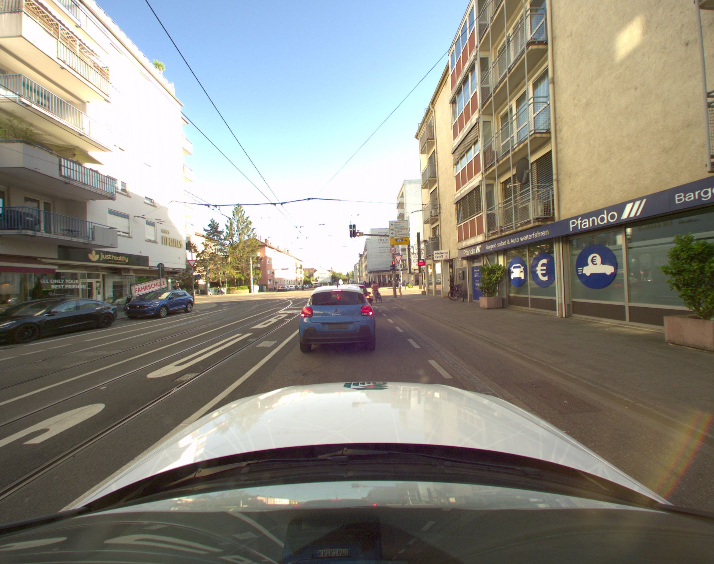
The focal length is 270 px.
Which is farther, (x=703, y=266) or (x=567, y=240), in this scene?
(x=567, y=240)

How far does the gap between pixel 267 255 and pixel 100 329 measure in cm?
6146

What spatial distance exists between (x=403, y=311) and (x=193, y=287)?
62010 mm

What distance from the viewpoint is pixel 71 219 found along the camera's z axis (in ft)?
50.1

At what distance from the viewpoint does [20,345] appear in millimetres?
8899

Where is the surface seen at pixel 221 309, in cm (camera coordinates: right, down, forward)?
(-955, 196, 1809)

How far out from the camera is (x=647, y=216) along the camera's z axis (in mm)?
5650

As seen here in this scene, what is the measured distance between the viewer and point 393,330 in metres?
8.52

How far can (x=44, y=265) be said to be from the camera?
40.5ft

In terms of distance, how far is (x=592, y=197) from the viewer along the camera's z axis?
7.15 meters

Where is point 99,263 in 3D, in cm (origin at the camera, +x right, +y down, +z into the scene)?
(-1569, -101, 1596)

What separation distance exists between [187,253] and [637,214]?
3051 cm

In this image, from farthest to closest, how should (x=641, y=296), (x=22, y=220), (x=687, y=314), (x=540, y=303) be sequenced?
(x=22, y=220) > (x=540, y=303) > (x=641, y=296) > (x=687, y=314)

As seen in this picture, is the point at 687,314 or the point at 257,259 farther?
the point at 257,259

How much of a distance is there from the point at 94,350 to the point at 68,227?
13.7 meters

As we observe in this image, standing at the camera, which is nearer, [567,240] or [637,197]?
[637,197]

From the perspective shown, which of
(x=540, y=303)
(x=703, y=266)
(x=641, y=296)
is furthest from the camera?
(x=540, y=303)

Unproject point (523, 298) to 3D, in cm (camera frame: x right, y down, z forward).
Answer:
(625, 69, 1035)

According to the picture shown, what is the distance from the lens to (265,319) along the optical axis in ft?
38.2

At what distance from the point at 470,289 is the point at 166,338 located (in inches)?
540

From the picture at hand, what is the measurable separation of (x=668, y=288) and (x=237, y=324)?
12009 mm

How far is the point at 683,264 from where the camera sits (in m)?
4.54

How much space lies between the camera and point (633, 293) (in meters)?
6.35
